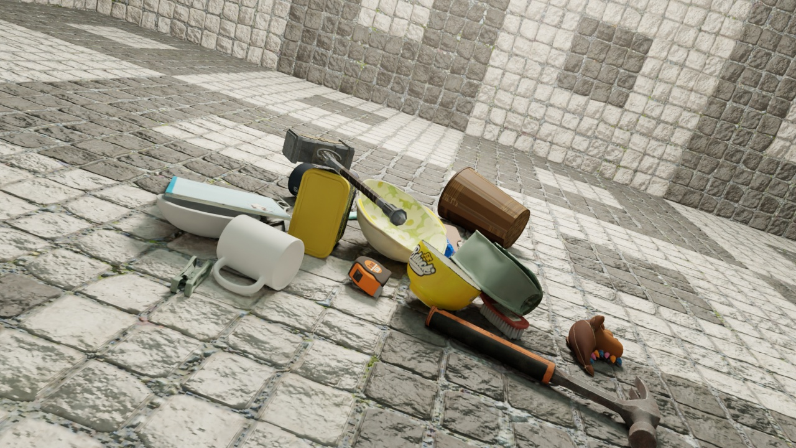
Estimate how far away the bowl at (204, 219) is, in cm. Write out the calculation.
Endpoints: (157, 196), (238, 215)
Actual span ≈ 12.4 cm
Span in the image = √((238 − 157)² + (215 − 196)²) = 83 px
Focal length ≈ 570 px
Depth = focal length × actual span / span in the image = 570 × 12.4 / 83 = 85.2 cm
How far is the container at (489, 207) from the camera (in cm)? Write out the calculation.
Endpoints: (445, 185), (520, 235)
Actual span ≈ 19.9 cm
Span in the image = √((520 − 445)² + (235 − 185)²) = 90 px
Depth = focal length × actual span / span in the image = 570 × 19.9 / 90 = 126.0 cm
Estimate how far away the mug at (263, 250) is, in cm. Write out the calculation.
Endpoints: (218, 238), (297, 273)
Actual span ≈ 11.4 cm
Span in the image = √((297 − 218)² + (273 − 238)²) = 86 px
Depth = focal length × actual span / span in the image = 570 × 11.4 / 86 = 75.6 cm
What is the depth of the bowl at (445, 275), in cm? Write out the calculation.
Endpoints: (411, 253), (466, 306)
Actual span ≈ 11.3 cm
Span in the image = √((466 − 411)² + (306 − 253)²) = 76 px
Depth = focal length × actual span / span in the image = 570 × 11.3 / 76 = 84.8 cm
